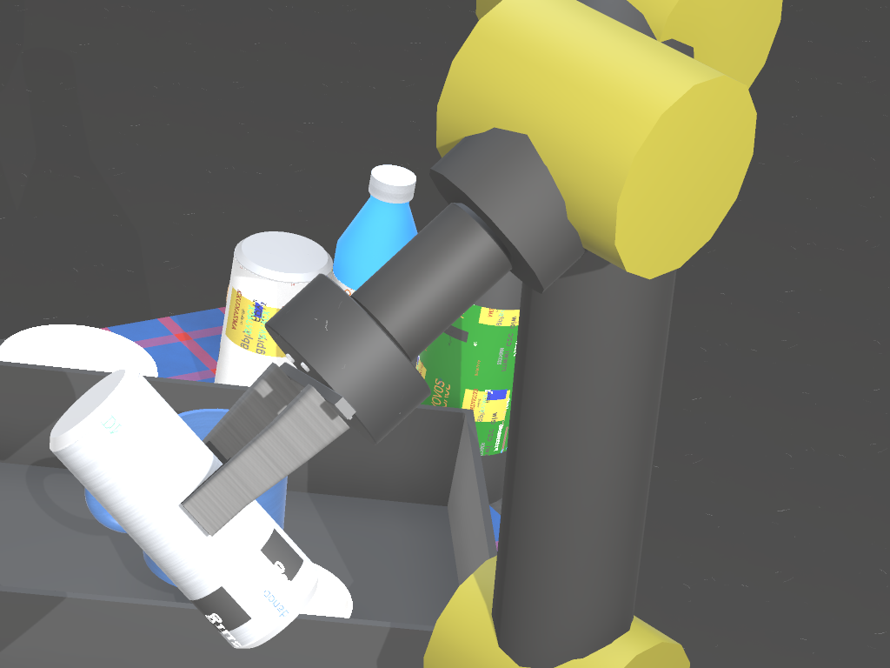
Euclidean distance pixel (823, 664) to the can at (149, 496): 2.30 m
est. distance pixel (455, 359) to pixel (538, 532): 0.41 m
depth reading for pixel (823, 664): 3.73 m
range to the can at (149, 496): 1.51 m
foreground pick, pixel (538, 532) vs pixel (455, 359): Pixel (538, 532)
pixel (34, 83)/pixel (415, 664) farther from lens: Pixel (34, 83)
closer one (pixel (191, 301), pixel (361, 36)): Pixel (191, 301)
